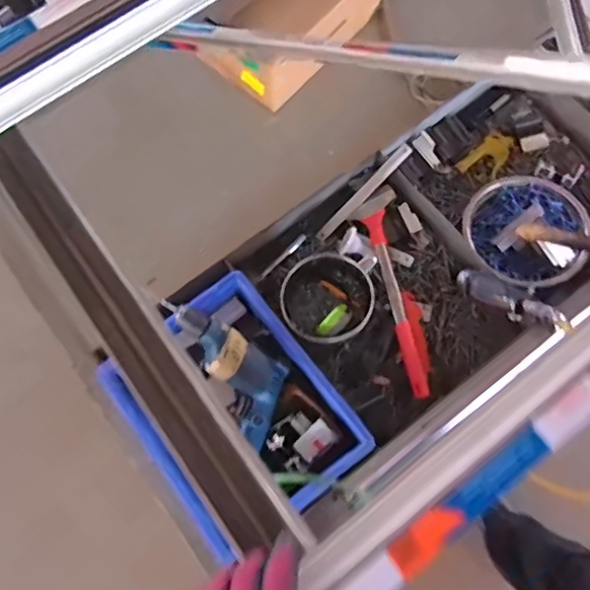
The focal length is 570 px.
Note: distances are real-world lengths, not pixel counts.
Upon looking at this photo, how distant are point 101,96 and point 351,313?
2.831ft

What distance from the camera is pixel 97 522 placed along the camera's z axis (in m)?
1.18

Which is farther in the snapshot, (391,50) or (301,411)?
(301,411)

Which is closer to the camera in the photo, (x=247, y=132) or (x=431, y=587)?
(x=431, y=587)

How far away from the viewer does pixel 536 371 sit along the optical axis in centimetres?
61.5

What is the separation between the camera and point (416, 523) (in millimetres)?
441

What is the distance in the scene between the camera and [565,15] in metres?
1.02

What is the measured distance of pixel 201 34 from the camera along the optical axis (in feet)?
2.81

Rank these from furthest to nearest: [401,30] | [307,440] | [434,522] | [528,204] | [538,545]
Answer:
1. [401,30]
2. [538,545]
3. [528,204]
4. [307,440]
5. [434,522]

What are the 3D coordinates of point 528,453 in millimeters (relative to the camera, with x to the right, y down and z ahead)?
(184, 125, 448)

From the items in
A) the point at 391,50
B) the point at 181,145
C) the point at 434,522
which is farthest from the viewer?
the point at 181,145

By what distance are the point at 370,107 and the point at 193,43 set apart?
0.81 meters

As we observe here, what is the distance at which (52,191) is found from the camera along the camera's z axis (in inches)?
27.53

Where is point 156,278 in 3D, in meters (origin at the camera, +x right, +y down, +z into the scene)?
(-0.350, -0.042, 1.437)

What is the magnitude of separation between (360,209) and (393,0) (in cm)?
105.6

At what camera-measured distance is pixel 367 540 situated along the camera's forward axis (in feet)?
1.91

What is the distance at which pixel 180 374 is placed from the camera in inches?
23.97

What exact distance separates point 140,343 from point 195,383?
78mm

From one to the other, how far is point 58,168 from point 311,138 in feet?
2.27

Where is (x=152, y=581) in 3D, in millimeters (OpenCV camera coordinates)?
(-296, 594, 1178)

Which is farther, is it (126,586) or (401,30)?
(401,30)

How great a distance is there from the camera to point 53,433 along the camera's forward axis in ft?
3.94

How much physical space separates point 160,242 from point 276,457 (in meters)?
0.79
